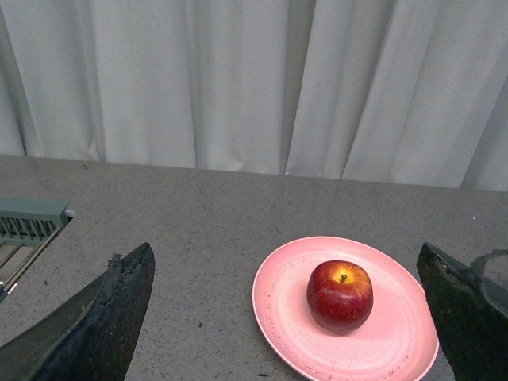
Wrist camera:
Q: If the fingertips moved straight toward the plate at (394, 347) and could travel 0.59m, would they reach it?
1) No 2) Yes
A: 2
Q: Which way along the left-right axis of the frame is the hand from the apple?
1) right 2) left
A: 2
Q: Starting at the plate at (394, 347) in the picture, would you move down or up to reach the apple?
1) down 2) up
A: 2
